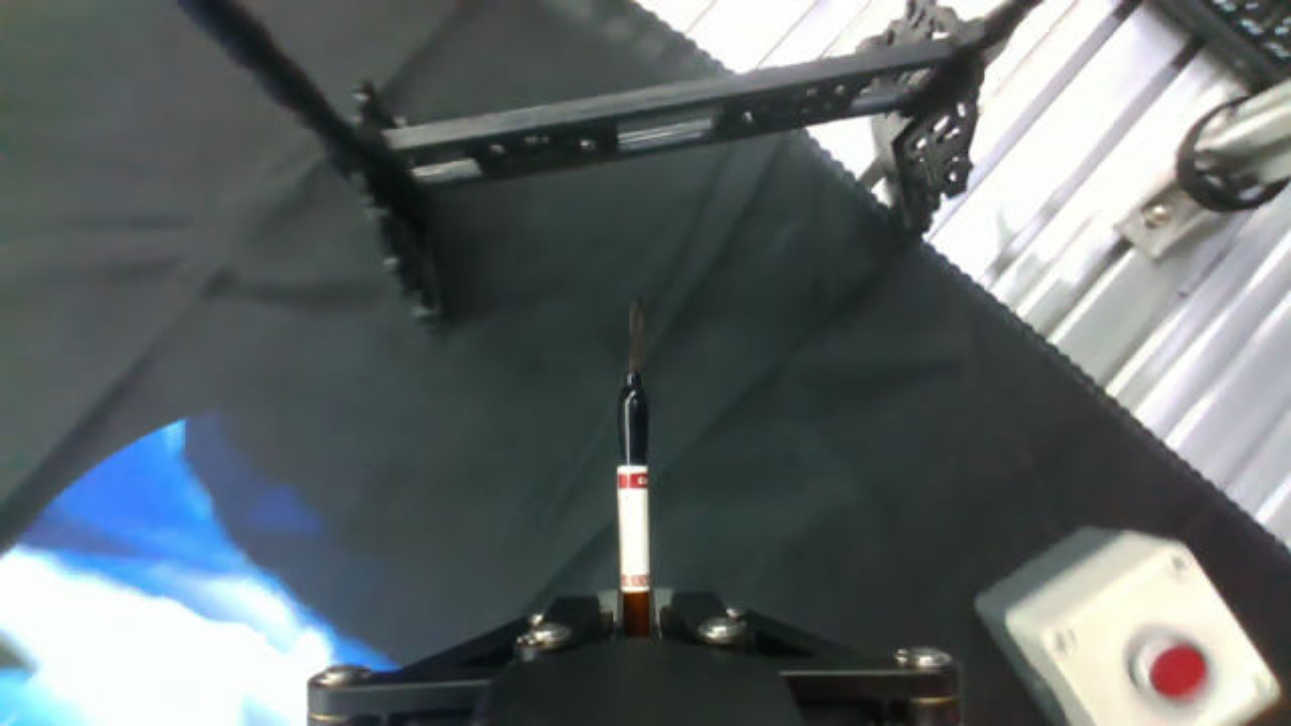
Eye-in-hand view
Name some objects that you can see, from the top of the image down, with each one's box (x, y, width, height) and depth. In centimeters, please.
- black metal frame: [178, 0, 863, 327]; 37.6 cm
- white box with red button: [978, 528, 301, 198]; 38.2 cm

